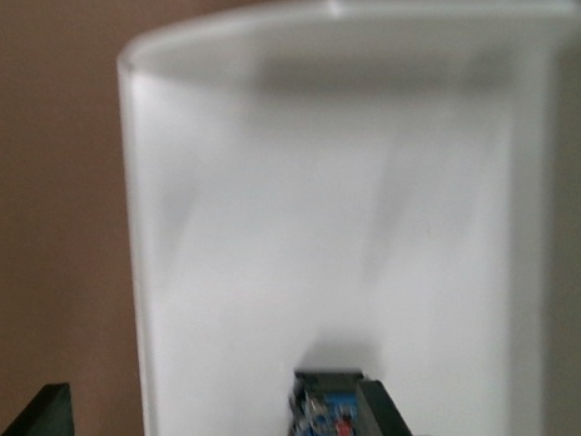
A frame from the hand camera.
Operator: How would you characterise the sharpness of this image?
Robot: The image is noticeably blurry, particularly around the edges of the white surface.
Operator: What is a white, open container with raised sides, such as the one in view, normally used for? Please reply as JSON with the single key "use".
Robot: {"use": "holding or storing items"}
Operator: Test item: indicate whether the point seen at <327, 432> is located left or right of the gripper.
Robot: right
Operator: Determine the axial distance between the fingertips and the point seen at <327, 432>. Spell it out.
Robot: five centimetres
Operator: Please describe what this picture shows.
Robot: A blurry view looks into a white container with raised sides on a brown surface, with dark gripper fingers and a small dark object bearing blue and red details at the bottom edge.
